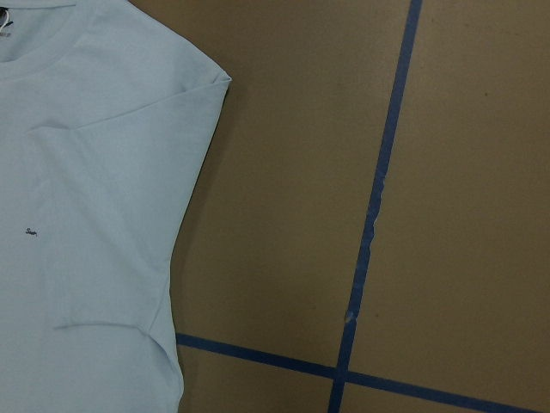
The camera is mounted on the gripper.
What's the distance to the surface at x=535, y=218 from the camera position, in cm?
34.3 cm
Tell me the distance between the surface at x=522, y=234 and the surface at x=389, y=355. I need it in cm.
15.6 cm
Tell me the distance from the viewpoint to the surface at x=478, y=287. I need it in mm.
342 mm
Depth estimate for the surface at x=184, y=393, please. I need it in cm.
35.1 cm
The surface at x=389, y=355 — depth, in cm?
34.3 cm
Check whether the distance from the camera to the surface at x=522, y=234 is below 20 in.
Yes
